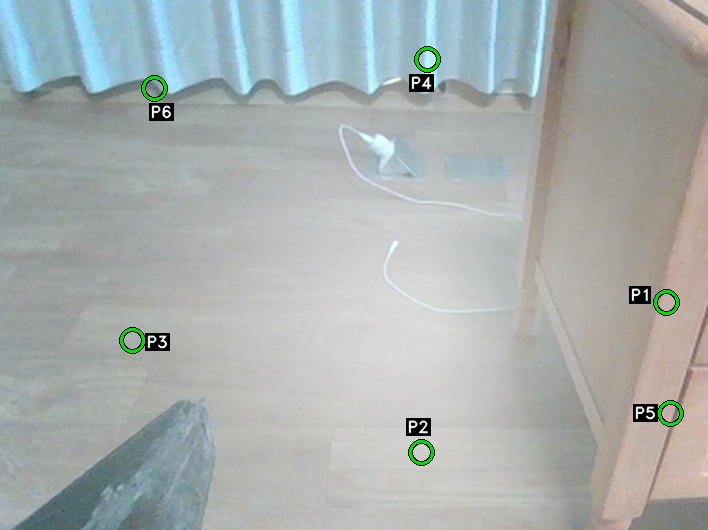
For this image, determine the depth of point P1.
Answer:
around 47.0 centimeters
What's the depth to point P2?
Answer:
around 80.2 centimeters
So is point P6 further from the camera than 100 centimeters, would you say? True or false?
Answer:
true
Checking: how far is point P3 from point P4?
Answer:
around 95.6 centimeters
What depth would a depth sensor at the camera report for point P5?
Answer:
around 52.8 centimeters
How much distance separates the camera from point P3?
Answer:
around 98.4 centimeters
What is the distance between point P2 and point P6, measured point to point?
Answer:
around 122.8 centimeters
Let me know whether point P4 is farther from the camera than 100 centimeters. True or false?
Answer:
true
